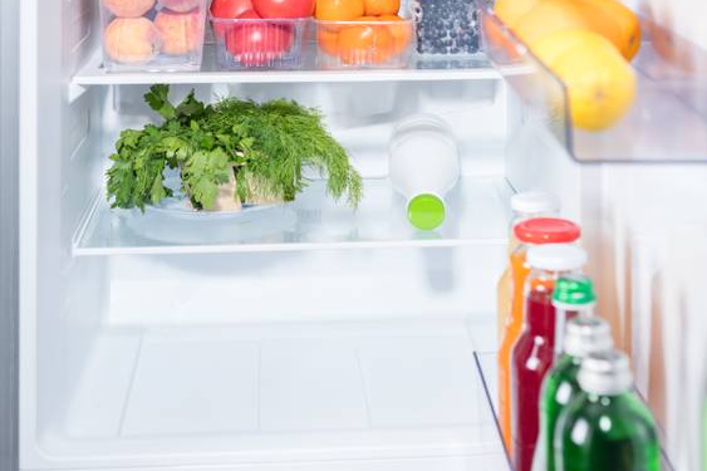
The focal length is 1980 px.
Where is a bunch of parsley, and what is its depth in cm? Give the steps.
Pixel: (229, 153)
Edge pixels: (111, 156), (344, 151)
Apparent span = √((344 − 111)² + (156 − 151)²) = 233 px
True span ≈ 28.4 cm
Depth = focal length × true span ÷ apparent span = 1980 × 28.4 ÷ 233 = 241.3 cm
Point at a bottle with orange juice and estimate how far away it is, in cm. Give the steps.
Pixel: (516, 304)
Edge pixels: (506, 447), (544, 216)
Apparent span = √((544 − 506)² + (447 − 216)²) = 234 px
True span ≈ 20.6 cm
Depth = focal length × true span ÷ apparent span = 1980 × 20.6 ÷ 234 = 174.3 cm
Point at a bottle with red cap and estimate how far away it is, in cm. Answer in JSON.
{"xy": [536, 347], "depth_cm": 164.5}
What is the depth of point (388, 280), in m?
2.695
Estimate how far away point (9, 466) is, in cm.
213.0
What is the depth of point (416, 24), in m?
2.428
